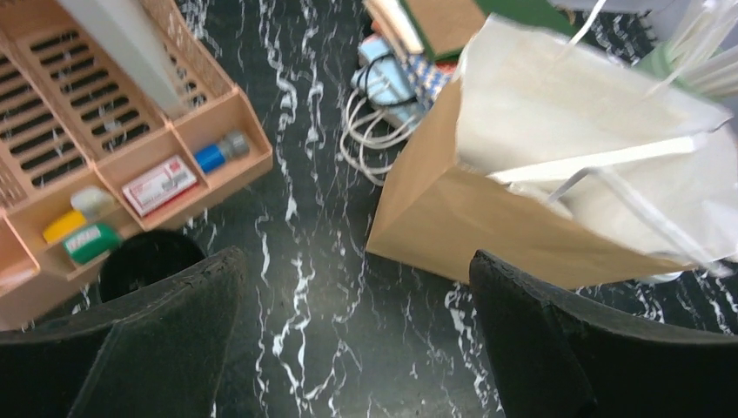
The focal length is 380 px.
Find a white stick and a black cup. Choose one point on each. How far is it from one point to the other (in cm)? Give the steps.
White stick: at (600, 161), depth ≈ 36.6 cm
Black cup: at (144, 261), depth ≈ 34.4 cm
Difference in the image plane ≈ 44.5 cm
Depth difference = 36.6 - 34.4 = 2.2 cm
Straight-line distance = sqrt(difference in the image plane^2 + depth difference^2) = sqrt(44.5^2 + 2.2^2) = 44.6 cm
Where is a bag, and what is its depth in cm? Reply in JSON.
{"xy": [488, 219], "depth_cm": 26.7}
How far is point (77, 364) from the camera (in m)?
0.063
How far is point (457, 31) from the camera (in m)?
0.511
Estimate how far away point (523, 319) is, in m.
0.103
